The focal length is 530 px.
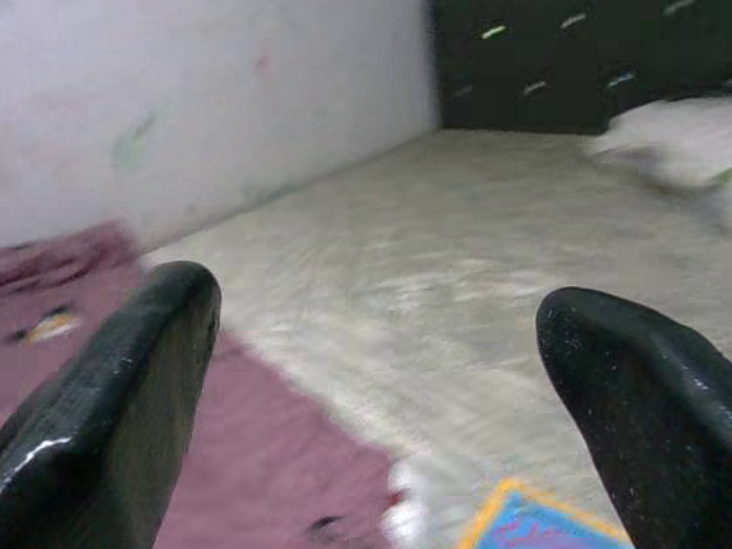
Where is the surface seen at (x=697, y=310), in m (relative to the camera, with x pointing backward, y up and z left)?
(-0.781, -0.052, -0.484)

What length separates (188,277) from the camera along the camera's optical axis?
0.089m

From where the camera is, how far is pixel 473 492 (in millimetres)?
552

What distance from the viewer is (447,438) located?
62.0cm

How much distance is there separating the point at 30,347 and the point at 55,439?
98.8cm

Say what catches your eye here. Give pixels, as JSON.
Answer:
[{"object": "dark headboard", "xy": [582, 48]}]

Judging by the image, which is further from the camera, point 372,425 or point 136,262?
point 136,262

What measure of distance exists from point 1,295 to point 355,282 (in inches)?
27.58

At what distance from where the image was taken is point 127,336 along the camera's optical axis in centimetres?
6.9

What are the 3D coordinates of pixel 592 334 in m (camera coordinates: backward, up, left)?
(-0.083, -0.009, -0.035)

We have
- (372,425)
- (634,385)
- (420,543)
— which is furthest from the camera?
(372,425)

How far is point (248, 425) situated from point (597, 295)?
633 mm

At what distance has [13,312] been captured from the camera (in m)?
0.981

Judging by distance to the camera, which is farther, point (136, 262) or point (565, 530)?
point (136, 262)

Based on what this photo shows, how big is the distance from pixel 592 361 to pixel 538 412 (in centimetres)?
59.9

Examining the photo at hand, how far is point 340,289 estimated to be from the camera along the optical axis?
95.3cm

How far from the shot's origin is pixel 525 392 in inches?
26.34

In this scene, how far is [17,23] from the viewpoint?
1000 millimetres
